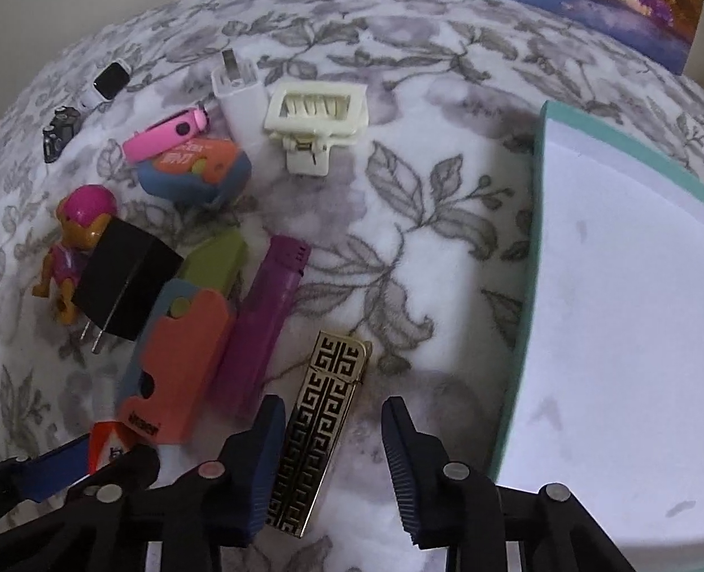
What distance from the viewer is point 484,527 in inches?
2.17

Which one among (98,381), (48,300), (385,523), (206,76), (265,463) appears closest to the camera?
(265,463)

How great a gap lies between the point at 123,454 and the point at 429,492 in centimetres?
11.9

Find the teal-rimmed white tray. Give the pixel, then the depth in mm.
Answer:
(538, 232), 129 mm

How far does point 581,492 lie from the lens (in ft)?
0.351

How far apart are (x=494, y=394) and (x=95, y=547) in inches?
5.63

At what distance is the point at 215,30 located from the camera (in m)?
0.269

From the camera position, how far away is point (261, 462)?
0.081 meters

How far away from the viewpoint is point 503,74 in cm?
20.4

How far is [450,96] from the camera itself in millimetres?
194

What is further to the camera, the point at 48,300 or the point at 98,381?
the point at 48,300

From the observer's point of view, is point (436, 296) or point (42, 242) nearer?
point (436, 296)

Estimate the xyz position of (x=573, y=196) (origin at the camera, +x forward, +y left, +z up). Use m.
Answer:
(0.160, -0.123, 0.051)

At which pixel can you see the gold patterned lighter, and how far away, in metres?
[318,436], 0.116 metres

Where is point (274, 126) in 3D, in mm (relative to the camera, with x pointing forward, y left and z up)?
(164, 39, 83)

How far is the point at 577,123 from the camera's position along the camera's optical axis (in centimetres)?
15.2

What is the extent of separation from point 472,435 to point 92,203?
22.3cm

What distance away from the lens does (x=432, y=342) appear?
140mm

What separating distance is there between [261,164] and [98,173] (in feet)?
0.465
